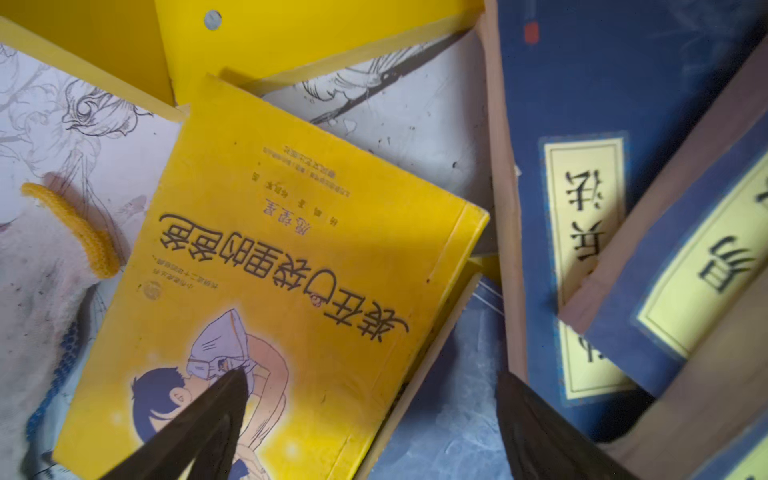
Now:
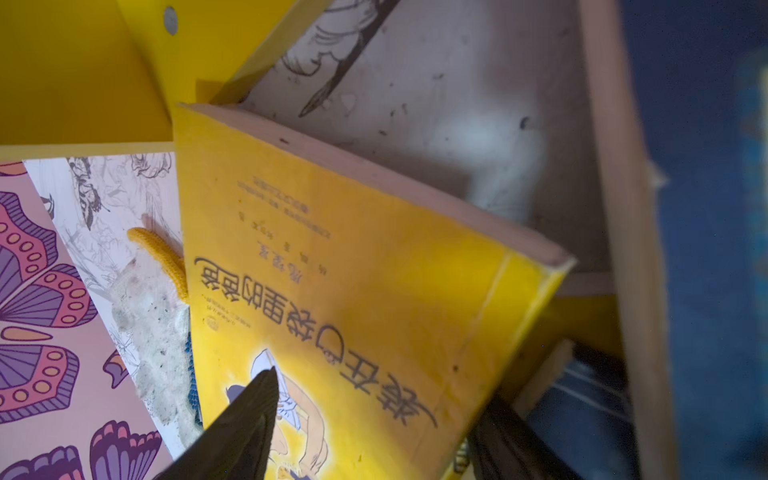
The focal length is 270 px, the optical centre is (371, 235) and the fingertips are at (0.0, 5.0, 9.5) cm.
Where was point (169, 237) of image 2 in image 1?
[87, 203]
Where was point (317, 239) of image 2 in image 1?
[336, 197]
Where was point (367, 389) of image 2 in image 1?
[349, 322]
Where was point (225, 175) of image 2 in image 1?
[249, 141]
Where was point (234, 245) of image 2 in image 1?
[231, 202]
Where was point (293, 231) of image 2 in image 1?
[314, 190]
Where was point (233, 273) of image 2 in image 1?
[215, 230]
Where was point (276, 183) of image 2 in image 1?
[309, 154]
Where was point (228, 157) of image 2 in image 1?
[261, 129]
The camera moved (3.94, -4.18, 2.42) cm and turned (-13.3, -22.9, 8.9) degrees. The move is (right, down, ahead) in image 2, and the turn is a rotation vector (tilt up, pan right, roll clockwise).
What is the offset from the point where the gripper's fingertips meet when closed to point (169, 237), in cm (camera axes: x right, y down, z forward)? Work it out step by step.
Same point in image 1: (87, 203)
Lens distortion: small
Without the rotation = (87, 203) rotated by (13.3, 22.9, -8.9) degrees = (243, 181)
Disparity in x = 243 - 169 = 74 px
Pixels from centre = 243 - 371 = -128 px
Depth = (focal length · move right - pixels from centre · move ahead) / disparity = (270 · 3.94 - (-128) · 2.42) / 74 = (1063.8 - (-309.76)) / 74 = 1373.56 / 74 = 18.6 cm
Right of the camera = (x - centre x) · depth / focal length = (169 - 371) · 18.6 / 270 = -13.9 cm
Down from the camera = (y - centre y) · depth / focal length = (237 - 235) · 18.6 / 270 = 0.1 cm
From the fingertips = (right, down, depth) - fingertips = (-13.9, 0.1, 18.6) - (0.0, 5.0, 9.5) = (-13.9, -4.9, 9.1) cm
Would closing now pinch that exact spot? no
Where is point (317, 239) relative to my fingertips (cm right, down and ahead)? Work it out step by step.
Same point in image 1: (336, 197)
Lens distortion: small
Without the rotation = (336, 197) rotated by (13.3, 22.9, -8.9) degrees = (436, 125)
Disparity in x = 436 - 317 = 119 px
Pixels from centre = 436 - 371 = 65 px
Depth = (focal length · move right - pixels from centre · move ahead) / disparity = (270 · 3.94 - 65 · 2.42) / 119 = (1063.8 - 157.3) / 119 = 906.5 / 119 = 7.6 cm
Right of the camera = (x - centre x) · depth / focal length = (317 - 371) · 7.6 / 270 = -1.5 cm
Down from the camera = (y - centre y) · depth / focal length = (239 - 235) · 7.6 / 270 = 0.1 cm
From the fingertips = (right, down, depth) - fingertips = (-1.5, 0.1, 7.6) - (0.0, 5.0, 9.5) = (-1.5, -4.9, -1.9) cm
Would closing now pinch that exact spot? no
